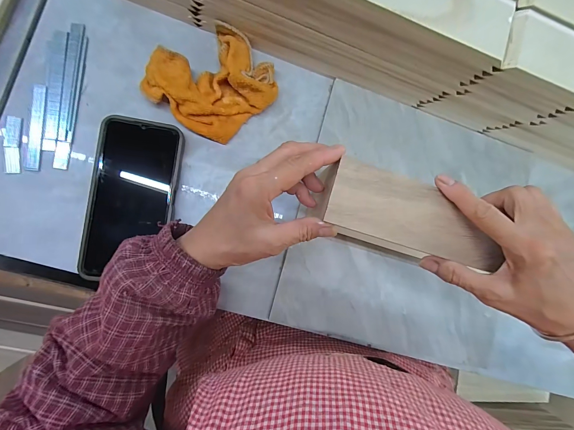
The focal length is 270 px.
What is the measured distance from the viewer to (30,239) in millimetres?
276

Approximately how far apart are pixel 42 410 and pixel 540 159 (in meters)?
0.596

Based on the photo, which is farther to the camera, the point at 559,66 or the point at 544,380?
the point at 544,380

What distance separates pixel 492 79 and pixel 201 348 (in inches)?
17.55

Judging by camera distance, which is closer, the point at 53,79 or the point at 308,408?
the point at 308,408

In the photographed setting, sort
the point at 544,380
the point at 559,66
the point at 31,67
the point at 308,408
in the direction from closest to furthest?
1. the point at 308,408
2. the point at 559,66
3. the point at 31,67
4. the point at 544,380

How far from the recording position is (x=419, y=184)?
0.232 metres

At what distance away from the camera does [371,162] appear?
0.339m

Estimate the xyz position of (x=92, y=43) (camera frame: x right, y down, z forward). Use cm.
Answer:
(-21.1, -18.7, 29.6)

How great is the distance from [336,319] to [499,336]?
231mm

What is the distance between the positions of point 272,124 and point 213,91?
0.075 meters

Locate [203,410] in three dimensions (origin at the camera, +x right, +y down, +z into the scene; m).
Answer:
(-0.055, 0.131, 0.181)

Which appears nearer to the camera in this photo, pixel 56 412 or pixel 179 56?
pixel 56 412

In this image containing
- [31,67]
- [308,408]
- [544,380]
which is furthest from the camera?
[544,380]

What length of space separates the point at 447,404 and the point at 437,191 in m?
0.159

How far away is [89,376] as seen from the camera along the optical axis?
193 millimetres

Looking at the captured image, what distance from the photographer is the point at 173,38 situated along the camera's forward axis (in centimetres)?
31.3

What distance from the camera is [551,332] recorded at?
0.673ft

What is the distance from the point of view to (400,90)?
0.331 metres

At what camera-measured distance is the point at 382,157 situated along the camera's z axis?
1.124ft

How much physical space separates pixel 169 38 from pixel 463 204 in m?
0.352

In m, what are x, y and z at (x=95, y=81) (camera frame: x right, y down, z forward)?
(-0.209, -0.146, 0.298)

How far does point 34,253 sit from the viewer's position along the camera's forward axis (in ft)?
0.909
